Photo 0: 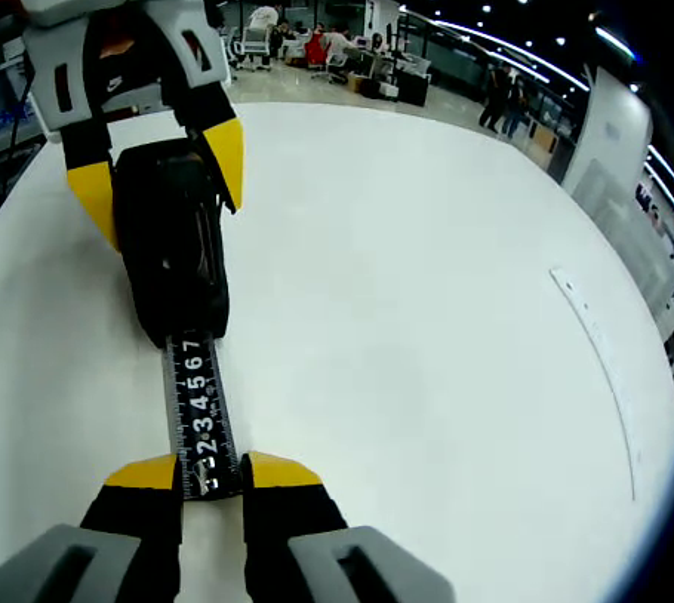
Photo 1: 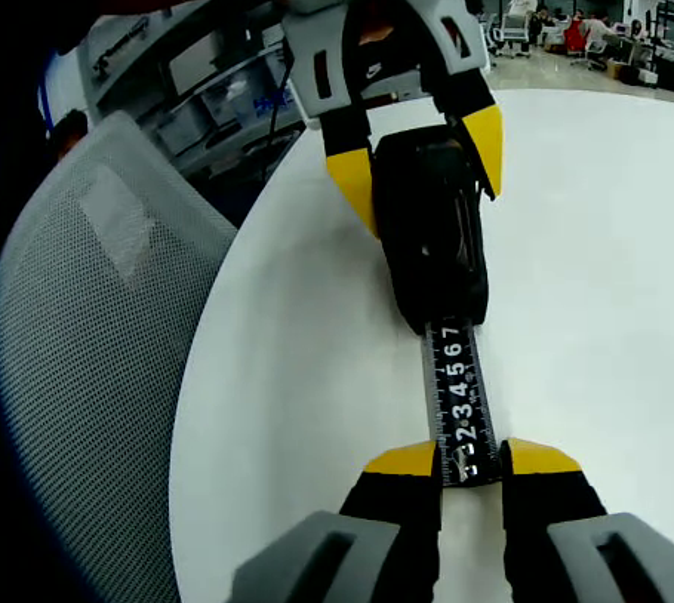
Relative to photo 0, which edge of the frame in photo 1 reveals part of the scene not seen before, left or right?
Left.

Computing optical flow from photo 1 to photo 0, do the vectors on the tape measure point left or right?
Left.

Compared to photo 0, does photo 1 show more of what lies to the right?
No.

